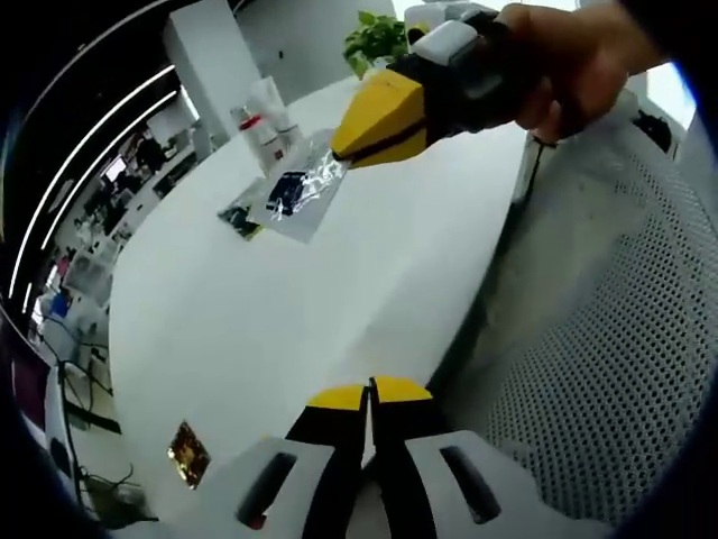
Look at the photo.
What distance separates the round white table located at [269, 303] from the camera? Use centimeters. The camera is 23.1 cm from the round white table located at [269, 303].
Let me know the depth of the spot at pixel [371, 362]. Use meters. Close to 0.172 m.
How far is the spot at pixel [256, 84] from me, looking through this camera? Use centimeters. About 27.6 cm.
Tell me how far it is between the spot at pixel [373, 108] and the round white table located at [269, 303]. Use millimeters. That's roughly 205 mm.
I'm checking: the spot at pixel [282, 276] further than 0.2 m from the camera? yes
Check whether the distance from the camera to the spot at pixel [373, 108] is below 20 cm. yes
